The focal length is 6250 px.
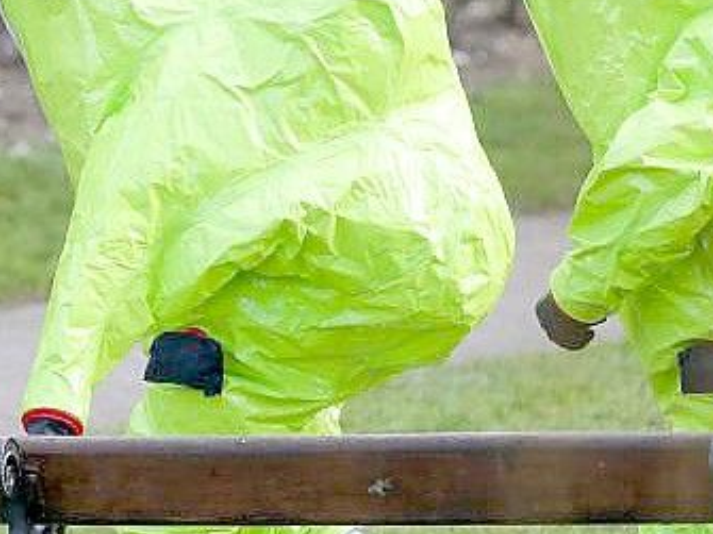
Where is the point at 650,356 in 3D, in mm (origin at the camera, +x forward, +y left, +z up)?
(10996, -517, -157)

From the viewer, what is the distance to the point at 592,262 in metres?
10.6

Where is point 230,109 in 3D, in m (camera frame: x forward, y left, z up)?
(10.99, 0.22, 0.28)

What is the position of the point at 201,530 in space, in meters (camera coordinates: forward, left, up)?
(11.01, 0.27, -0.46)

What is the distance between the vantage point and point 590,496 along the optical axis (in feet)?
31.4

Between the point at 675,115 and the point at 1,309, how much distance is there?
36.1 ft

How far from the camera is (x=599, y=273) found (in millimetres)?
10607

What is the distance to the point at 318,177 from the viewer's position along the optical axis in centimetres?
1096

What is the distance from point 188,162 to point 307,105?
1.04 feet

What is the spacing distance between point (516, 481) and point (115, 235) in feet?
4.22

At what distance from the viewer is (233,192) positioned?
10932 millimetres

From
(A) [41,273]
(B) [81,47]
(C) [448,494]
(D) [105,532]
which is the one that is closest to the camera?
(C) [448,494]

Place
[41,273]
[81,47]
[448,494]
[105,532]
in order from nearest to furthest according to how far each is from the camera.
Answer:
[448,494], [81,47], [105,532], [41,273]

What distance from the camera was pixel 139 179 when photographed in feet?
35.4

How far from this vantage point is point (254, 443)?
9.78m

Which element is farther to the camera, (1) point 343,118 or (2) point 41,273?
(2) point 41,273

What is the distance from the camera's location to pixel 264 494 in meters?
9.84

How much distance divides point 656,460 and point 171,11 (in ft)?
7.19

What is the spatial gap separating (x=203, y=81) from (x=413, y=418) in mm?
6631

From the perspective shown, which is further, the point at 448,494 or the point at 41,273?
the point at 41,273

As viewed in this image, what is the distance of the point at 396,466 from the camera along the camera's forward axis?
383 inches

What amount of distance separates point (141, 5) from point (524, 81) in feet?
53.9
